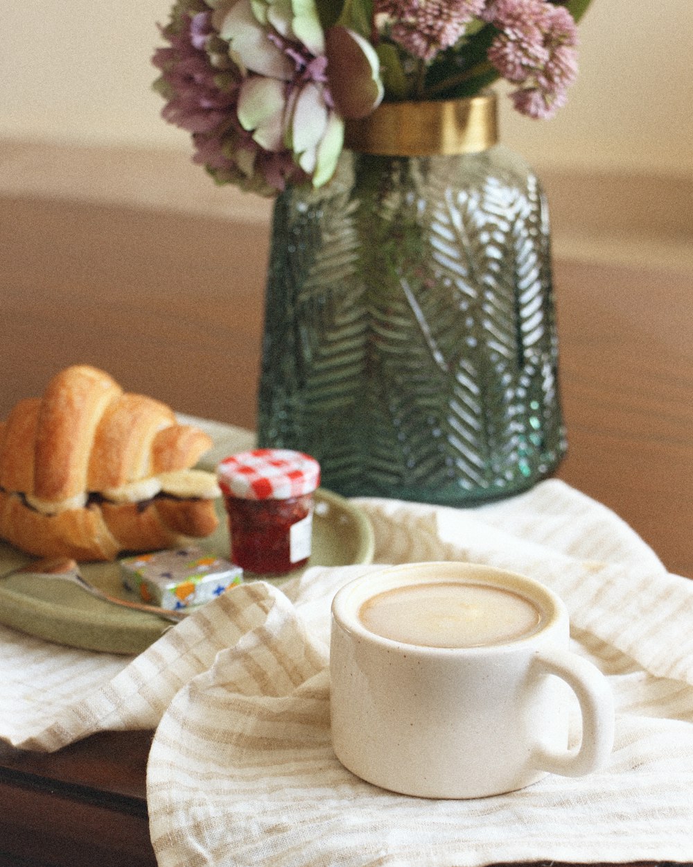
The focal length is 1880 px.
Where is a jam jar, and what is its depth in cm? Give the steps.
Pixel: (269, 507)
Endpoints: (267, 448), (271, 573)
Size in the image = sqrt((271 - 267)^2 + (573 - 448)^2) = 125 px
True size: about 5.4 cm
Distance = focal length * true size / size in the image = 1880 * 5.4 / 125 = 81.2 cm
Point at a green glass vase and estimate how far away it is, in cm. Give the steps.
Pixel: (414, 316)
Endpoints: (414, 496), (418, 105)
Size in the image = sqrt((418 - 414)^2 + (496 - 105)^2) = 391 px
True size: about 18.6 cm
Distance = focal length * true size / size in the image = 1880 * 18.6 / 391 = 89.4 cm
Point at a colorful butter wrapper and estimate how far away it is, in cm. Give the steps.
Pixel: (179, 578)
Endpoints: (123, 576), (242, 578)
Size in the image = sqrt((242 - 123)^2 + (578 - 576)^2) = 119 px
True size: about 4.9 cm
Distance = focal length * true size / size in the image = 1880 * 4.9 / 119 = 77.4 cm
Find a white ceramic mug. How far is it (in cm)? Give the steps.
Pixel: (463, 696)
Endpoints: (330, 672), (610, 718)
Size in the image = sqrt((610 - 330)^2 + (718 - 672)^2) = 284 px
True size: about 9.5 cm
Distance = focal length * true size / size in the image = 1880 * 9.5 / 284 = 62.9 cm
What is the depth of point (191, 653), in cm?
71.8
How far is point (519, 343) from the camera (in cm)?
90.3
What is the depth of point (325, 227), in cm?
88.4
